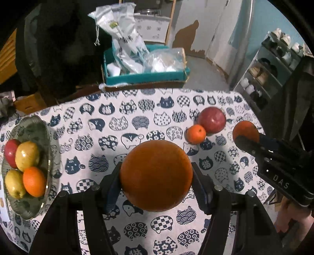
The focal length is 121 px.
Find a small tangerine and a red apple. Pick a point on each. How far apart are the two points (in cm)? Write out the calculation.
Small tangerine: at (196, 134), depth ≈ 25.3 cm
Red apple: at (211, 120), depth ≈ 25.7 cm
Offset in the image plane ≈ 5.4 cm
Depth offset = 25.7 − 25.3 = 0.4 cm
Total distance = √(offset in the image plane² + depth offset²) = √(5.4² + 0.4²) = 5.4 cm
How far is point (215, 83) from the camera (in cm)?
117.6
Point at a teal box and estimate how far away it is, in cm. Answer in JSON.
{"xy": [145, 76], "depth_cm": 40.9}
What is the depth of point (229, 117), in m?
0.348
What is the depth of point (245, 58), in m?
0.899
